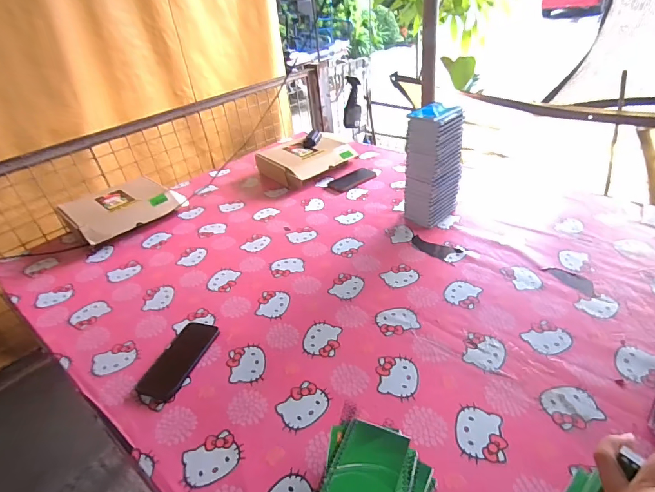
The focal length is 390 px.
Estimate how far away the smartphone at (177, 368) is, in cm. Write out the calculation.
Edge pixels: (212, 325), (145, 404)
Real size parallel to the image plane: about 19.5 cm
Apparent size = sqrt((212 - 145)^2 + (404 - 325)^2) = 104 px
Distance = focal length * real size / apparent size = 390 * 19.5 / 104 = 73.1 cm
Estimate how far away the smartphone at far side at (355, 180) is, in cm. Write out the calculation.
Edge pixels: (330, 189), (373, 170)
Real size parallel to the image plane: about 15.7 cm
Apparent size = sqrt((373 - 330)^2 + (189 - 170)^2) = 47 px
Distance = focal length * real size / apparent size = 390 * 15.7 / 47 = 130.3 cm
